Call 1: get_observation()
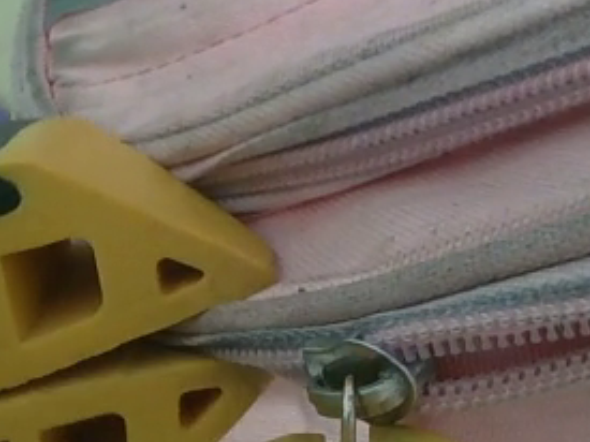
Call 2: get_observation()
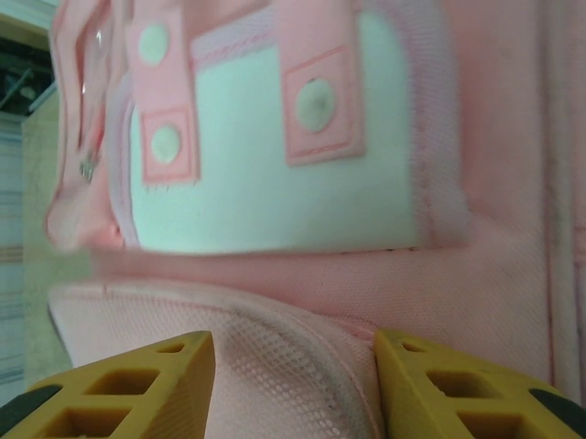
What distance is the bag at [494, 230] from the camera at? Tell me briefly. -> 8.9 centimeters.
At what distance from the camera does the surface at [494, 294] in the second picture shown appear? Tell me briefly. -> Close to 8.8 centimeters.
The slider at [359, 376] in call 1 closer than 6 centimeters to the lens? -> No.
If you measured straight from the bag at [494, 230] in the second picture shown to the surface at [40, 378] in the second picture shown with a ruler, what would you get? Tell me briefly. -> Roughly 70.7 centimeters in a straight line.
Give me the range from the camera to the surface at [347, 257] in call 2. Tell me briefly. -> Looks like 10.9 centimeters.
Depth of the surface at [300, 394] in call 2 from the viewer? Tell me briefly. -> Around 8.5 centimeters.
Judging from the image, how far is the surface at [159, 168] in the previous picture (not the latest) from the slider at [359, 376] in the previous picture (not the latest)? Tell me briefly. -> Looks like 4.0 centimeters.
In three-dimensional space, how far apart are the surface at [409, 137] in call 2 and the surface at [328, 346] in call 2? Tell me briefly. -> Best guess: 5.6 centimeters.
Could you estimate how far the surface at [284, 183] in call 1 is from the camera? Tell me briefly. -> The surface at [284, 183] in call 1 sits about 11.4 centimeters away.
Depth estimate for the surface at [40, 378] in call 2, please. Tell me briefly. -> Estimated at 57.1 centimeters.
